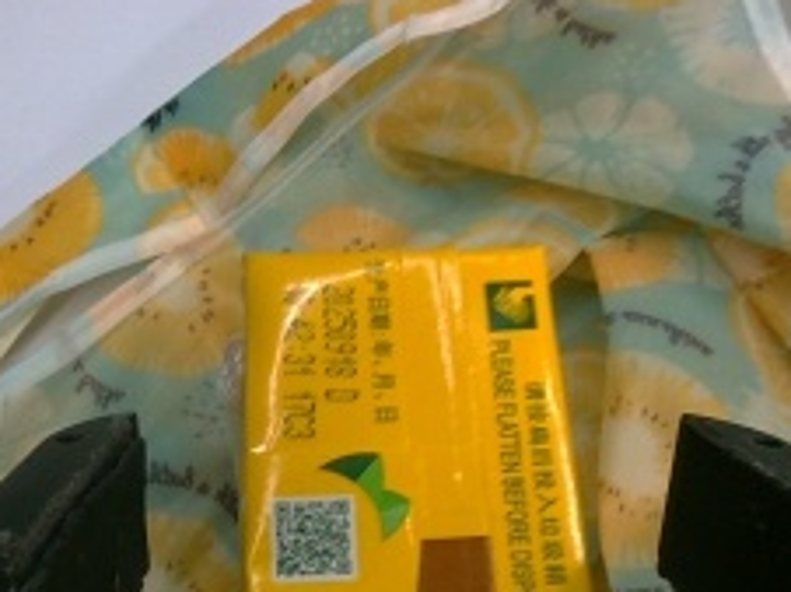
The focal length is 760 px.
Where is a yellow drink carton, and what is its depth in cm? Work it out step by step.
Position in the image: (411, 534)
Edges: (248, 519), (580, 507)
Apparent size = sqrt((580 - 248)^2 + (519 - 507)^2) = 332 px
True size ≈ 3.9 cm
Distance = focal length * true size / apparent size = 760 * 3.9 / 332 = 8.9 cm
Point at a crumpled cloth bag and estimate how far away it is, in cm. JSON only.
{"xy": [33, 310], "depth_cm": 18.7}
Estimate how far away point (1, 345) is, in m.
0.185
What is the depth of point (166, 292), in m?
0.197
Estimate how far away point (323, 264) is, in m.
0.099
